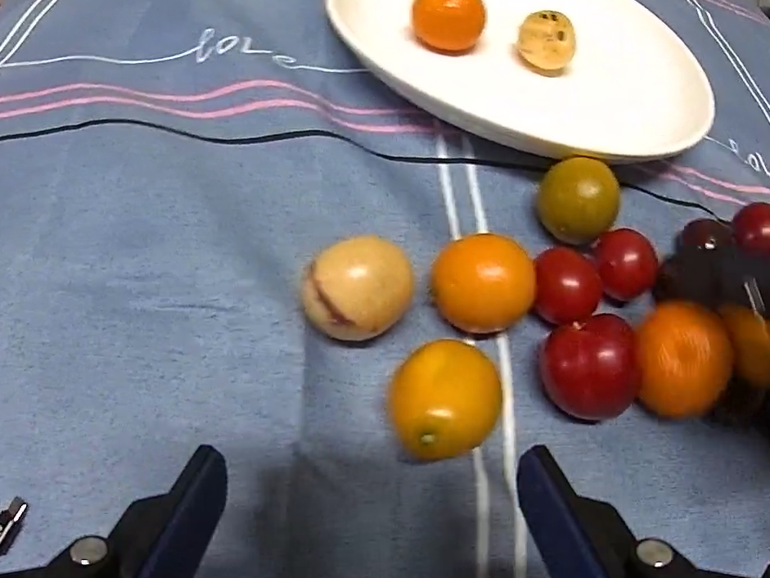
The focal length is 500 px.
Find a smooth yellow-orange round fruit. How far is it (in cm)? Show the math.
Pixel: (444, 396)
Edge pixels: (391, 425), (497, 372)
Apparent size = √((497 - 391)² + (425 - 372)²) = 119 px
Physical size ≈ 3.8 cm
Distance from the camera = focal length × physical size / apparent size = 500 × 3.8 / 119 = 16.0 cm
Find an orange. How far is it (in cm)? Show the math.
Pixel: (481, 278)
Edge pixels: (431, 284), (535, 284)
Apparent size = 535 - 431 = 104 px
Physical size ≈ 3.8 cm
Distance from the camera = focal length × physical size / apparent size = 500 × 3.8 / 104 = 18.3 cm
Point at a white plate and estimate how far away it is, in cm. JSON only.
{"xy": [631, 93], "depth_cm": 27.3}
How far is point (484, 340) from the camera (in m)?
0.19
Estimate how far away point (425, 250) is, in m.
0.21
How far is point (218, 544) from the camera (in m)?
0.15
